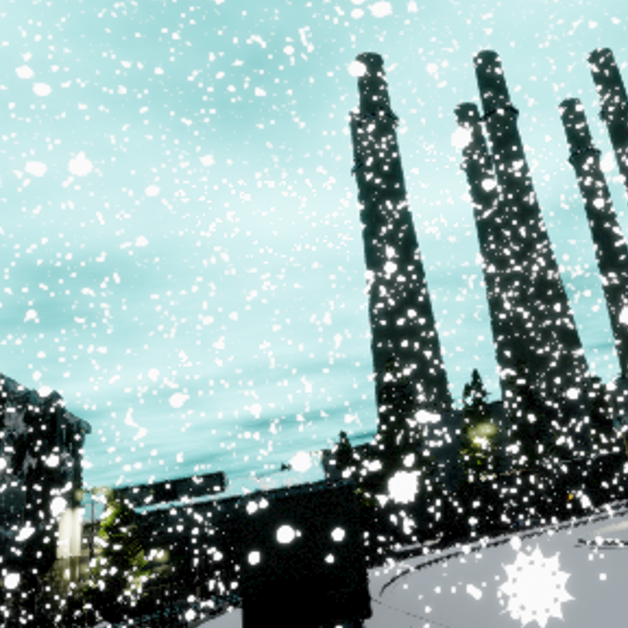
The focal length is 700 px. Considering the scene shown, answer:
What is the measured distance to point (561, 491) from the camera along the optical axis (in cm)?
6517

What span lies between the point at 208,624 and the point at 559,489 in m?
38.6

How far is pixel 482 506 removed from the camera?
2741 inches

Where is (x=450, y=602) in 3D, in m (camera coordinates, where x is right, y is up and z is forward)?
(5.18, -10.00, 26.36)

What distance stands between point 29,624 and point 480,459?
1599 inches

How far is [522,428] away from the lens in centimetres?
7651

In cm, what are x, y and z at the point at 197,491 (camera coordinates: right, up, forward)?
(-1009, -1643, 7612)

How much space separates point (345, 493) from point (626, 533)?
25539 millimetres

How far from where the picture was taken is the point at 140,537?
2837 inches

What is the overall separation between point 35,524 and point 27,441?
602 cm

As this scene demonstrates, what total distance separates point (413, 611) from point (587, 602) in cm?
596

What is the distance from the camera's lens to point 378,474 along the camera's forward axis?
75.0 metres

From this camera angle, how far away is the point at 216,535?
55.3 m

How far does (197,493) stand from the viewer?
250 ft

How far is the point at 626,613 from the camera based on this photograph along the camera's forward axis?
54.5 ft

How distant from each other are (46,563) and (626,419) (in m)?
41.3

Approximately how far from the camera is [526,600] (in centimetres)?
139

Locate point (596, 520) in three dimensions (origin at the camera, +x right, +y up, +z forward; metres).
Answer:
(23.79, -16.84, 57.84)
